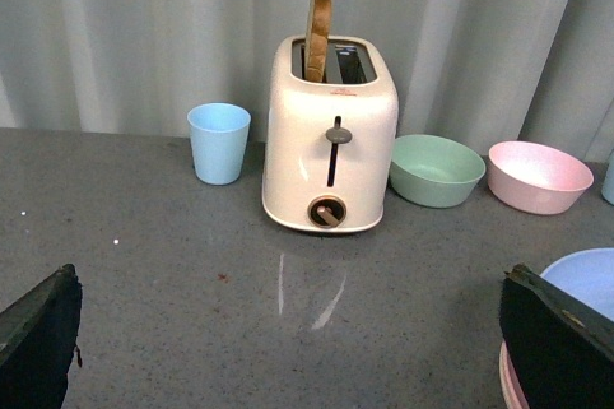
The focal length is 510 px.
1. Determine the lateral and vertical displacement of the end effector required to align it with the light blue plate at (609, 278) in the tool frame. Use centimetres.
right by 29.8 cm, down by 21.4 cm
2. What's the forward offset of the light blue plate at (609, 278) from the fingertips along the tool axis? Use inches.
9.6 in
